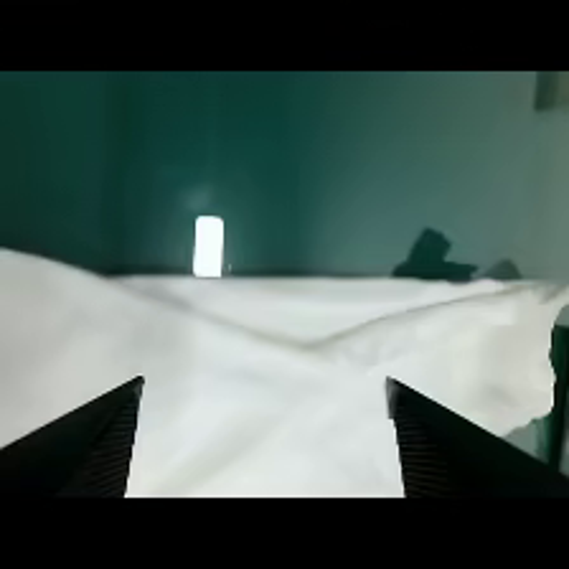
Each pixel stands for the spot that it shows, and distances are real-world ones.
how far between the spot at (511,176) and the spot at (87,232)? 46.7cm
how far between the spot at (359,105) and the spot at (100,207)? 20.3cm
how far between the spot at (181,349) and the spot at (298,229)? 10.7cm
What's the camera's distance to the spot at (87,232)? 27.1cm
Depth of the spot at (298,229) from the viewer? 37.0cm
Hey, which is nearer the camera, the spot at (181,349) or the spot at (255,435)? the spot at (181,349)
